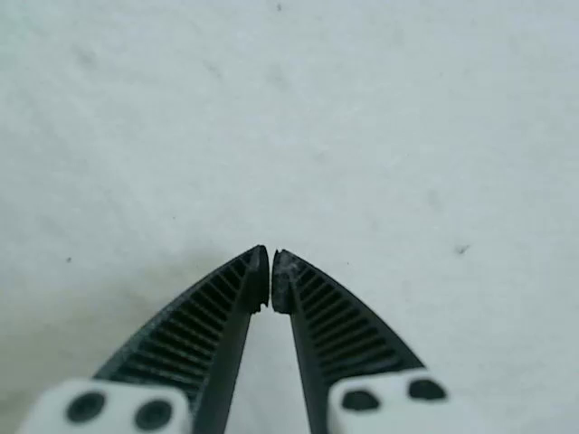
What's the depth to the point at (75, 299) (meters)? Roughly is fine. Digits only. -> 0.14
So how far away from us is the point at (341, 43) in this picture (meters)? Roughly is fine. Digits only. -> 0.17
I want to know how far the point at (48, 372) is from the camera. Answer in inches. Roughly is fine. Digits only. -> 5
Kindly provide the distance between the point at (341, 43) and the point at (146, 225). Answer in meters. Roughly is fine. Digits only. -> 0.11
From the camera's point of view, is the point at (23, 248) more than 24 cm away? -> No.
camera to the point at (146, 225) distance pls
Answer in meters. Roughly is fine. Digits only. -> 0.15
